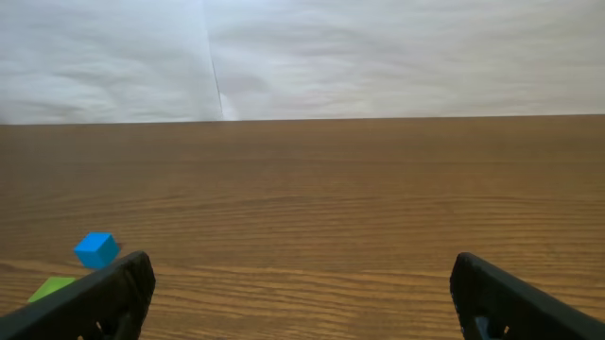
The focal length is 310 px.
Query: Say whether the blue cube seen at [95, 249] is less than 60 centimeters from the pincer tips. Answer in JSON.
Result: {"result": true}
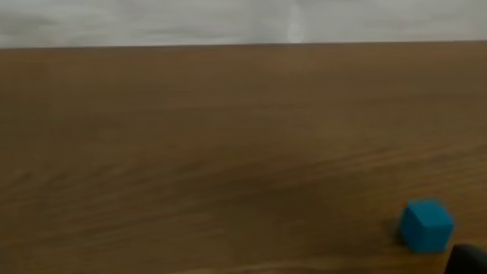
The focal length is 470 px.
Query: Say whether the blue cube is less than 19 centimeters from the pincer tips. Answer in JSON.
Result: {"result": false}
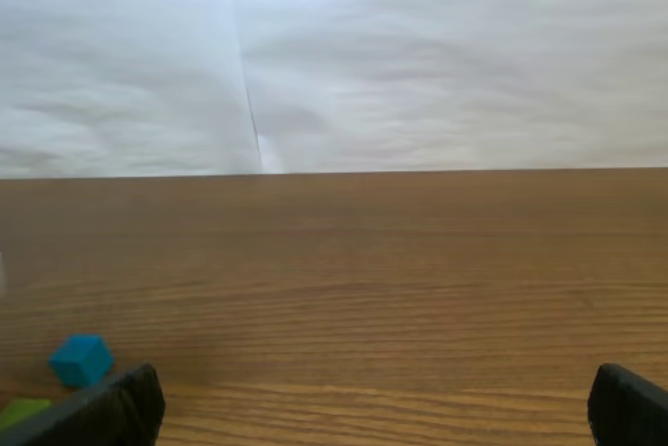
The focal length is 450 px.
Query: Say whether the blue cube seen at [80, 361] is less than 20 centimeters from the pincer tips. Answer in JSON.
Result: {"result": false}
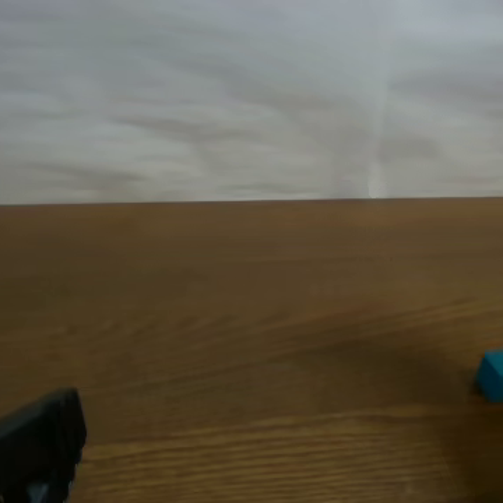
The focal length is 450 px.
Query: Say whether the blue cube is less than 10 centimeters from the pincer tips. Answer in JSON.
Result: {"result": false}
